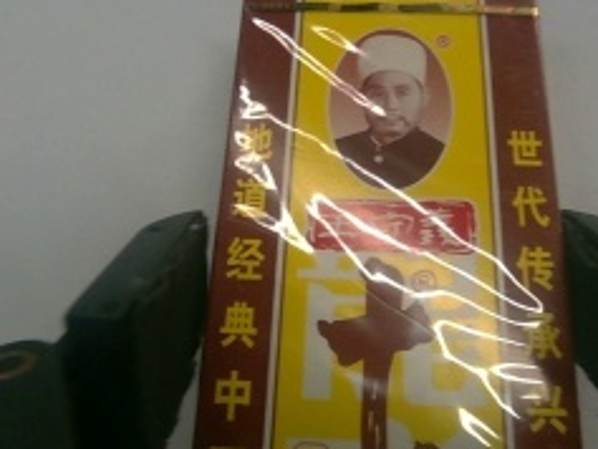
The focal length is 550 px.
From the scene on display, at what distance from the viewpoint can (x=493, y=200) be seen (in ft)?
0.264

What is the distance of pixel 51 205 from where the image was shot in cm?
12.7

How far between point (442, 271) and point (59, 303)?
3.30 inches

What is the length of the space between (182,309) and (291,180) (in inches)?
0.97

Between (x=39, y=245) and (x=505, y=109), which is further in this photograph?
(x=39, y=245)

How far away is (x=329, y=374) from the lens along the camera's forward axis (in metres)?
0.075

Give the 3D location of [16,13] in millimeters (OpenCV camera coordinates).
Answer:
(-72, -54, 144)

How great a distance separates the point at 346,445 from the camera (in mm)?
72

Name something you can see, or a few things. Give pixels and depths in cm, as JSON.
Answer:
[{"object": "yellow-and-maroon box", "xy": [384, 281], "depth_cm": 7.8}]

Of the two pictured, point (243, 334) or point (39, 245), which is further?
point (39, 245)

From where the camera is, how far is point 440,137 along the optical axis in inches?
3.30

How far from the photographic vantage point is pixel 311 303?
0.255 feet

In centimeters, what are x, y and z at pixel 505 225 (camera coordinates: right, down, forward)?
(3.1, 0.0, 7.9)

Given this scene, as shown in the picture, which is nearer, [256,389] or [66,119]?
[256,389]

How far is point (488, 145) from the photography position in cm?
8.3

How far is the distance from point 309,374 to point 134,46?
0.100 metres

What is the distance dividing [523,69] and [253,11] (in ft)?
0.152

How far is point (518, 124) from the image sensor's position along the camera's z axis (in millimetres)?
84
